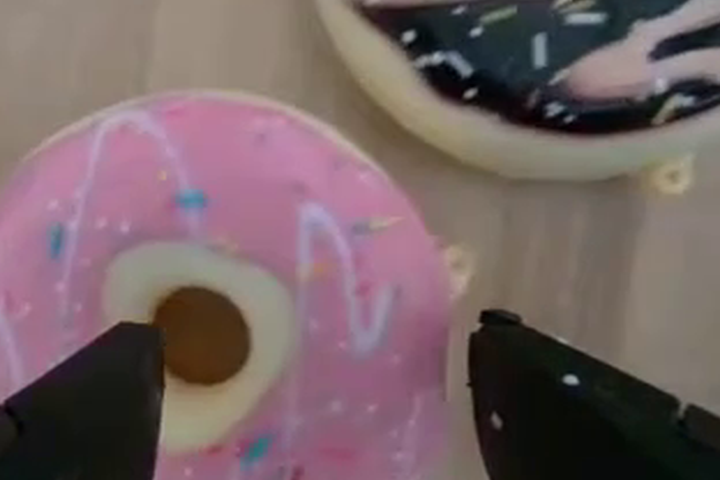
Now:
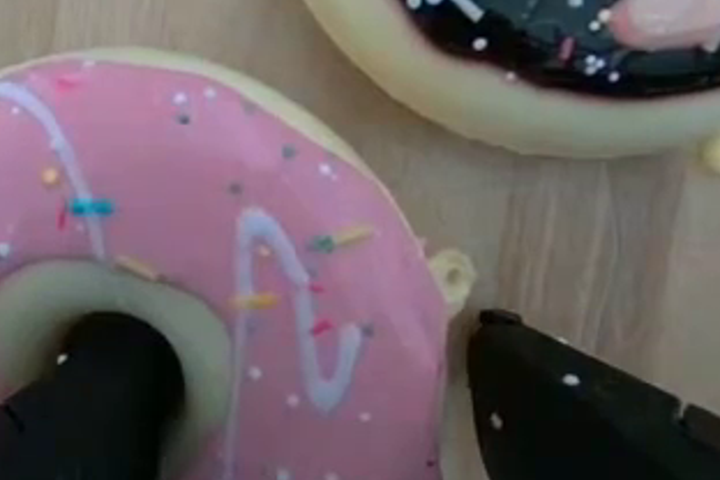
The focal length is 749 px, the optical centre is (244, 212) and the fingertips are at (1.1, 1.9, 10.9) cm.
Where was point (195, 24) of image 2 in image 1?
[255, 75]
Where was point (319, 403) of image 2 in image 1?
[362, 347]
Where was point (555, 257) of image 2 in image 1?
[541, 260]
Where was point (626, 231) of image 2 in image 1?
[596, 241]
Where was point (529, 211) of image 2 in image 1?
[519, 223]
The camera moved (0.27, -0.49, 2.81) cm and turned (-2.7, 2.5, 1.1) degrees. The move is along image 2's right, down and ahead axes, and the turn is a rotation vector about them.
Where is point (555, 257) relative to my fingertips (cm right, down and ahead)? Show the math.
In image 1: (541, 260)
Lens distortion: small
Corrected for the turn = (541, 260) rotated by (2.7, -2.5, -1.1) degrees = (504, 219)
Disparity in x = 504 − 555 = -51 px
Pixels from centre = 504 − 244 = 260 px
Depth = (focal length × move right − pixels from centre × move ahead) / disparity = (749 × 0.27 − 260 × 2.81) / (-51) = (202.23 − 730.6) / (-51) = -528.37 / (-51) = 10.4 cm
Right of the camera = (x − centre x) × depth / focal length = (555 − 244) × 10.4 / 749 = 4.3 cm
Down from the camera = (y − centre y) × depth / focal length = (257 − 212) × 10.4 / 749 = 0.6 cm
From the fingertips = (right, down, depth) − fingertips = (4.3, 0.6, 10.4) − (1.1, 1.9, 10.9) = (3.2, -1.3, -0.5) cm
Between the fingers? maybe
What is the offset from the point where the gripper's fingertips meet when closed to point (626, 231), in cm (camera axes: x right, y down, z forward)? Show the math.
In image 1: (596, 241)
Lens distortion: small
Corrected for the turn = (596, 241) rotated by (2.7, -2.5, -1.1) degrees = (557, 199)
Disparity in x = 557 − 626 = -69 px
Pixels from centre = 557 − 244 = 313 px
Depth = (focal length × move right − pixels from centre × move ahead) / disparity = (749 × 0.27 − 313 × 2.81) / (-69) = (202.23 − 879.53) / (-69) = -677.3 / (-69) = 9.8 cm
Right of the camera = (x − centre x) × depth / focal length = (626 − 244) × 9.8 / 749 = 5.0 cm
Down from the camera = (y − centre y) × depth / focal length = (231 − 212) × 9.8 / 749 = 0.2 cm
From the fingertips = (right, down, depth) − fingertips = (5.0, 0.2, 9.8) − (1.1, 1.9, 10.9) = (3.9, -1.7, -1.1) cm
Between the fingers? no
